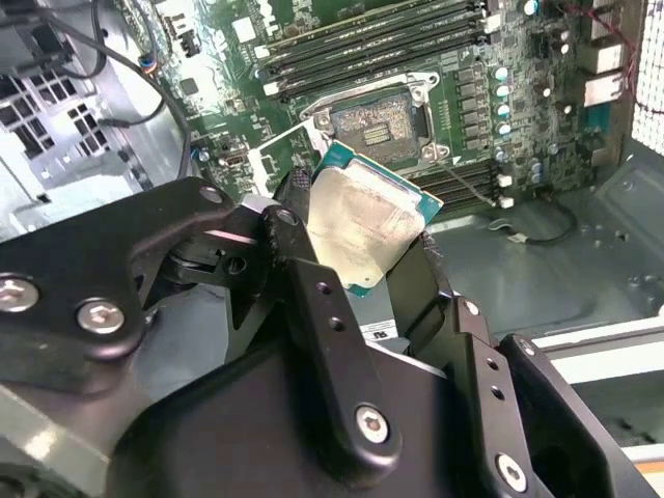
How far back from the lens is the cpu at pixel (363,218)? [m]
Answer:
Approximately 0.143 m.
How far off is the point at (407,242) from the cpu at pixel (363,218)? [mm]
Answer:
It comes to 19 mm.
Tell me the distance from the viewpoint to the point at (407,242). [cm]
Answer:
I'd estimate 14.8 cm.
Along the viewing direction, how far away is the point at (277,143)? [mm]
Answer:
It's about 318 mm away.
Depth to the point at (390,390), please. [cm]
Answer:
Looks like 7.9 cm.
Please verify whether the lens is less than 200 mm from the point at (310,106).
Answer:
No.
